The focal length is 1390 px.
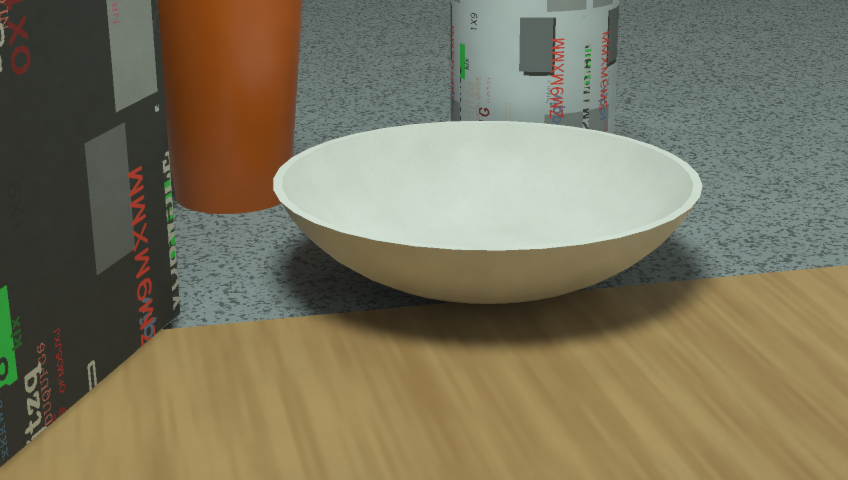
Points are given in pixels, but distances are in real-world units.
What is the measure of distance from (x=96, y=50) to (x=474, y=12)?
0.20m

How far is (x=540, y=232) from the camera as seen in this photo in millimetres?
509

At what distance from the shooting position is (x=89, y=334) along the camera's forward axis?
1.289 ft

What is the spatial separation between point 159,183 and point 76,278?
2.09 inches

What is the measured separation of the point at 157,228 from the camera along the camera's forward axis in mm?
427

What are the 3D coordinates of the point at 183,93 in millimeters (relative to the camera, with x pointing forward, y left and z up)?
(533, 92, 56)

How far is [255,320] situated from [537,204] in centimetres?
12.8

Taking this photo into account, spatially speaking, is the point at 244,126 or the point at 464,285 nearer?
the point at 464,285

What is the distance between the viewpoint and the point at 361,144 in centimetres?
52.5

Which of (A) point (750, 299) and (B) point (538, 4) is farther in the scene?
(B) point (538, 4)

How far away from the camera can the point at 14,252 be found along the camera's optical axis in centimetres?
35.2

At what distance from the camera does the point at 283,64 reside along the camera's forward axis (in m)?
0.54

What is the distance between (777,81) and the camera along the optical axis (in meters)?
0.75

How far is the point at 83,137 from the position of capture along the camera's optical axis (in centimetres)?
38.0

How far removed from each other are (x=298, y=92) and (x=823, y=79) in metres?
0.28

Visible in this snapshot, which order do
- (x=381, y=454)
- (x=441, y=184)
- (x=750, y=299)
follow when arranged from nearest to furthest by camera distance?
(x=381, y=454) < (x=750, y=299) < (x=441, y=184)

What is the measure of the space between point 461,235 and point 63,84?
181 millimetres

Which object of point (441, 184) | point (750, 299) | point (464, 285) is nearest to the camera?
point (464, 285)

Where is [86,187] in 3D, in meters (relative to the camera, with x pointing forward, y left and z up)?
(0.384, 0.093, 0.014)

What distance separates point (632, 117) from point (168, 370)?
13.46 inches

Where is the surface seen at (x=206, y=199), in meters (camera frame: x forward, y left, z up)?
(0.550, 0.086, 0.016)

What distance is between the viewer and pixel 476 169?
536mm
